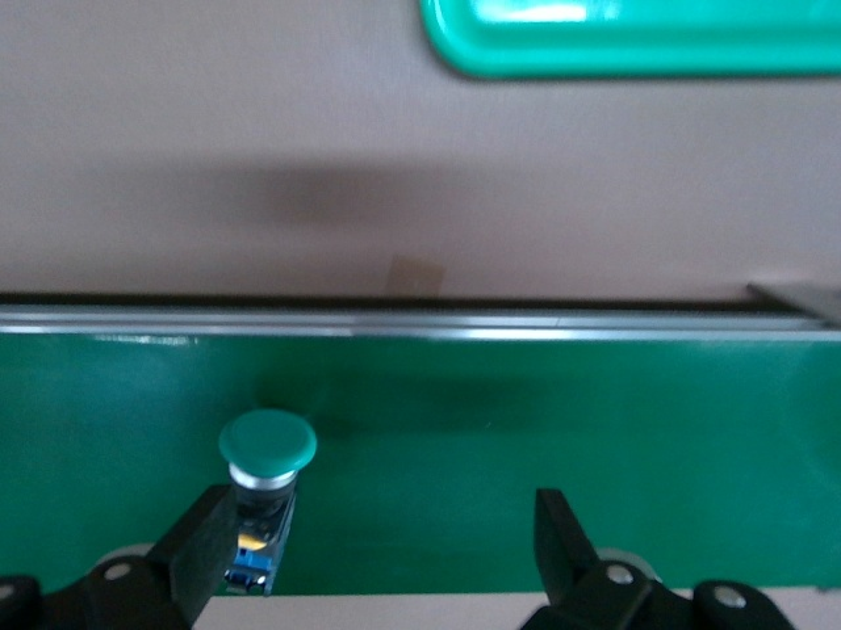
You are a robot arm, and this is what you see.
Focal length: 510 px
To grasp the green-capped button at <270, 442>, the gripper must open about 0.04 meters.
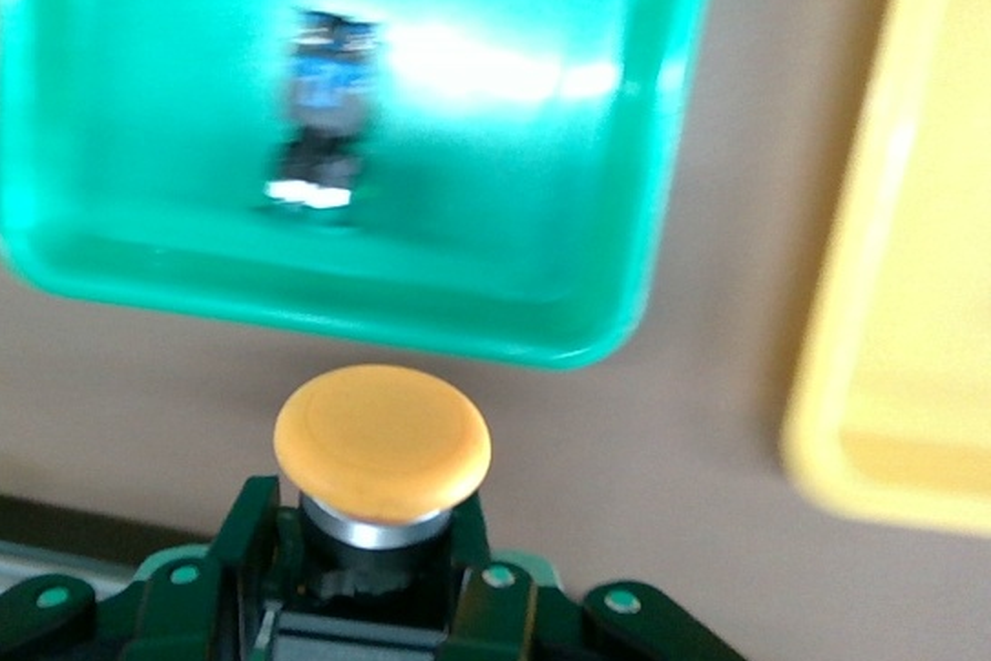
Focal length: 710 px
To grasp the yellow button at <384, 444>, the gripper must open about 0.04 meters.
